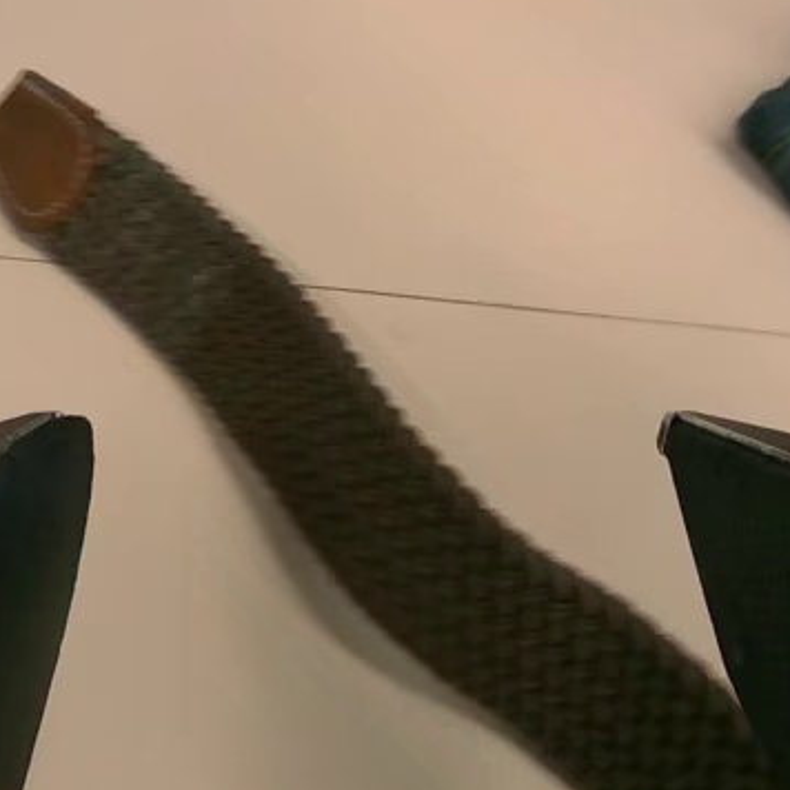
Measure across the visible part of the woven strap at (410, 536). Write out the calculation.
Real size ≈ 3.0 cm
Endpoints: (355, 595), (462, 483)
Apparent size = sqrt((462 - 355)^2 + (595 - 483)^2) = 155 px
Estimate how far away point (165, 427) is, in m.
0.187
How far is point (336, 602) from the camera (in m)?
0.162
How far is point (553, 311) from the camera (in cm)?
18.7
